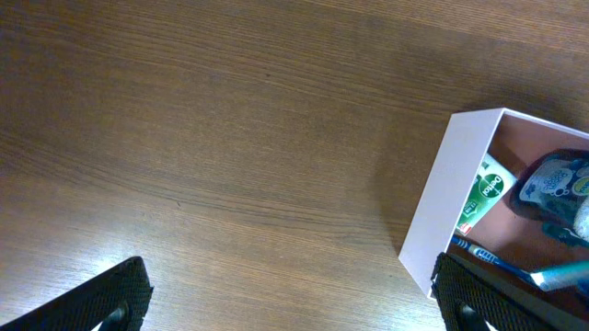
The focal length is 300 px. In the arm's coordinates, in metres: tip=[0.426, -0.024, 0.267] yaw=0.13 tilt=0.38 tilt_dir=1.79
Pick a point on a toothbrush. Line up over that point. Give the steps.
Toothbrush: at (475, 249)
Spot straight below the gripper: (303, 175)
Offset right in the picture ≈ 0.211 m
Offset up in the picture ≈ -0.088 m
Picture right, in the arm's axes = (cos(yaw), sin(yaw)) = (cos(0.13), sin(0.13)) = (0.992, 0.130)
Picture up, in the arm's axes = (-sin(yaw), cos(yaw)) = (-0.130, 0.992)
Move = offset right × picture right + offset up × picture up = 0.211 × (0.992, 0.130) + (-0.088) × (-0.130, 0.992) = (0.221, -0.060) m
Target = tip + move = (0.426, -0.024) + (0.221, -0.060) = (0.647, -0.084) m
Length of the move = √(0.221² + (-0.060)²) = 0.229 m
Already lined up (within 0.02 m)? 0.229 ≥ 0.02, so no
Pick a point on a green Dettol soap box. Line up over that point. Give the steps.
Green Dettol soap box: at (495, 179)
Spot straight below the gripper: (303, 175)
Offset right in the picture ≈ 0.215 m
Offset up in the picture ≈ 0.002 m
Picture right, in the arm's axes = (cos(yaw), sin(yaw)) = (cos(0.13), sin(0.13)) = (0.992, 0.130)
Picture up, in the arm's axes = (-sin(yaw), cos(yaw)) = (-0.130, 0.992)
Move = offset right × picture right + offset up × picture up = 0.215 × (0.992, 0.130) + 0.002 × (-0.130, 0.992) = (0.213, 0.030) m
Target = tip + move = (0.426, -0.024) + (0.213, 0.030) = (0.639, 0.006) m
Length of the move = √(0.213² + 0.030²) = 0.215 m
Already lined up (within 0.02 m)? 0.215 ≥ 0.02, so no
